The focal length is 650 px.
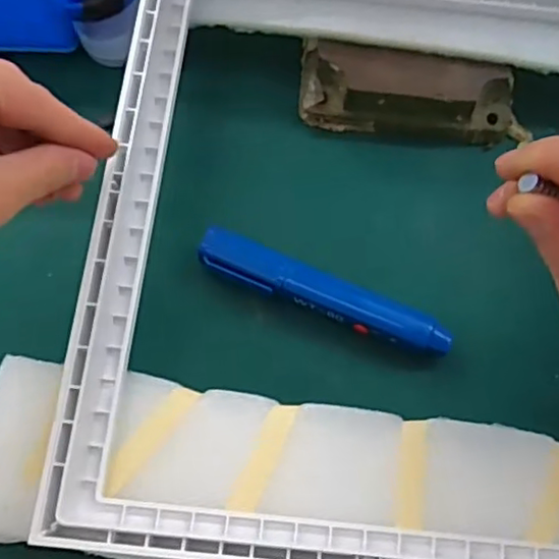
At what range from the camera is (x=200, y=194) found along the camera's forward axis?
38.7cm

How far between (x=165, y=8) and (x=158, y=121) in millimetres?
70

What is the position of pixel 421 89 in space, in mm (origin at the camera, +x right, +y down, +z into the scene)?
(80, -106, 365)

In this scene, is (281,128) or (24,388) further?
(281,128)

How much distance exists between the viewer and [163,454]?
299 millimetres

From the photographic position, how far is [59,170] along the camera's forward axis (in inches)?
10.80

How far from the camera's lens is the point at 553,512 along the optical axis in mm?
288

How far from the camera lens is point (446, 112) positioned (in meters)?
0.375

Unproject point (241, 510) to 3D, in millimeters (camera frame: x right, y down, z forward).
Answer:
(-16, 103, 285)

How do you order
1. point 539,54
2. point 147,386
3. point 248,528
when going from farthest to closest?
point 539,54 → point 147,386 → point 248,528

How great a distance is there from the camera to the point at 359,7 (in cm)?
37.0

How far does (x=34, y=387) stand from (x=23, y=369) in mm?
11

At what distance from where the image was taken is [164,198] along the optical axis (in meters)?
0.382

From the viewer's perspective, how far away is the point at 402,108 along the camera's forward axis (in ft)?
1.227

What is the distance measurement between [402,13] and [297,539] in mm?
284

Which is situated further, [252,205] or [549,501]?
[252,205]

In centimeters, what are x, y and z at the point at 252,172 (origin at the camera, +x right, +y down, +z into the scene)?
(-1.6, -6.3, 39.0)

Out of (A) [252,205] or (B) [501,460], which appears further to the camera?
(A) [252,205]

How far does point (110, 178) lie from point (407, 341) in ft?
0.557

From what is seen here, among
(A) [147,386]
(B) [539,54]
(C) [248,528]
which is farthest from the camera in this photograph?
(B) [539,54]

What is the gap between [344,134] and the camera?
396 millimetres

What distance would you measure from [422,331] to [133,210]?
0.524 ft

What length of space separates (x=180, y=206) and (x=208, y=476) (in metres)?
0.162
